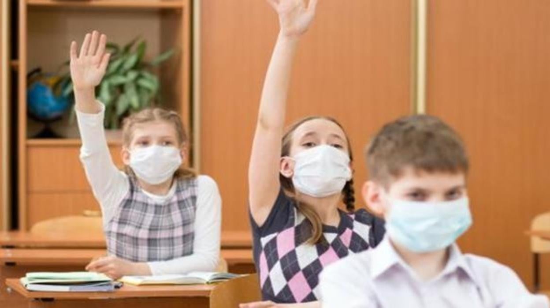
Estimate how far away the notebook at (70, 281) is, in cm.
479.7
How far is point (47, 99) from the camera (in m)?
9.66
